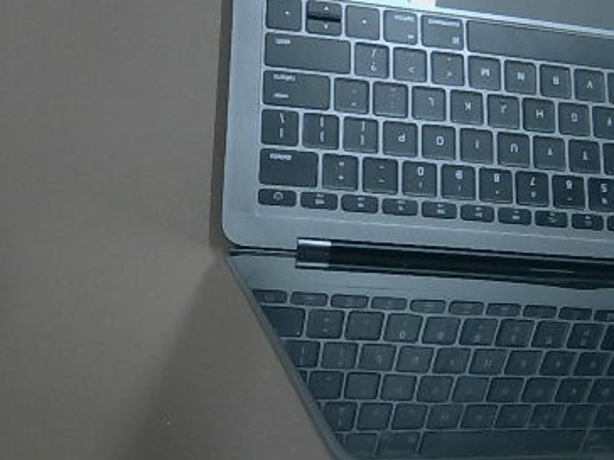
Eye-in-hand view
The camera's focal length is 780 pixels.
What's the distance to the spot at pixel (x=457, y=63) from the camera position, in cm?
About 37.7 cm from the camera.
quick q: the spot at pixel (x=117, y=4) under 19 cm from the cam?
no
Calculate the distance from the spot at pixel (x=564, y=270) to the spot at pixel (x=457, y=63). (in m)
They're about 0.111 m apart.
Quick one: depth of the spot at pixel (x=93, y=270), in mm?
Roughly 329 mm.
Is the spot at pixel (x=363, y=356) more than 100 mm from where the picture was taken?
yes
